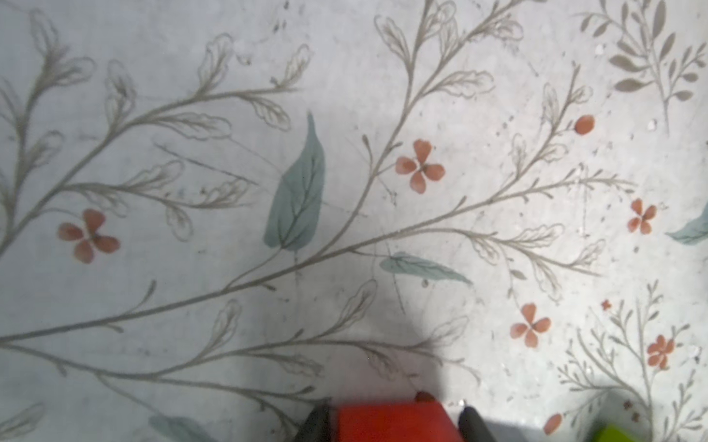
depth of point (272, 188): 92 mm
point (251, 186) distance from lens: 92 mm
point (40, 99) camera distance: 86 mm
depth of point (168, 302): 91 mm
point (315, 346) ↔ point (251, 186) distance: 46 mm
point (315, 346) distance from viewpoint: 95 mm
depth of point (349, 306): 95 mm
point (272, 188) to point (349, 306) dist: 38 mm
